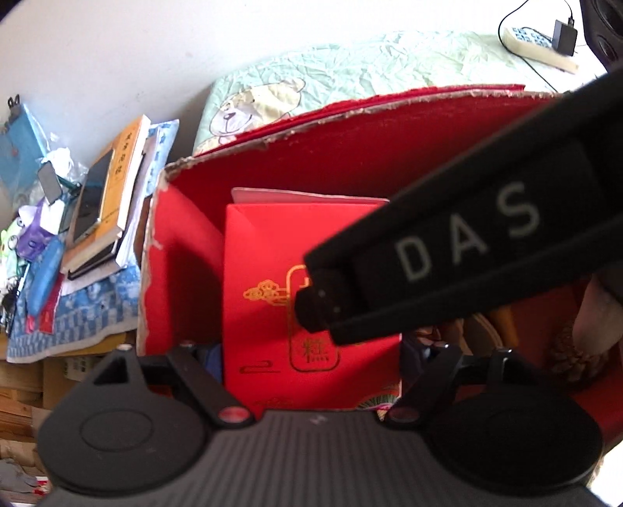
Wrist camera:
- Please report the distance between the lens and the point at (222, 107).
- Its depth is about 39.7 cm.
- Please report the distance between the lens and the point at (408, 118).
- Its depth is about 14.2 cm.
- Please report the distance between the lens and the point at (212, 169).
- Its depth is about 15.3 cm.
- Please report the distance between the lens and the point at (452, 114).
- Its depth is about 14.0 cm.
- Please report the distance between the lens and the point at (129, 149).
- Its depth is about 36.0 cm.
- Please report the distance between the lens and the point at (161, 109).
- Its depth is about 48.8 cm.
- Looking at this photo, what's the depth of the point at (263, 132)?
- Its depth is about 14.5 cm.
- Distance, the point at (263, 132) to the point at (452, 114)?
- About 10.9 cm, straight-line.
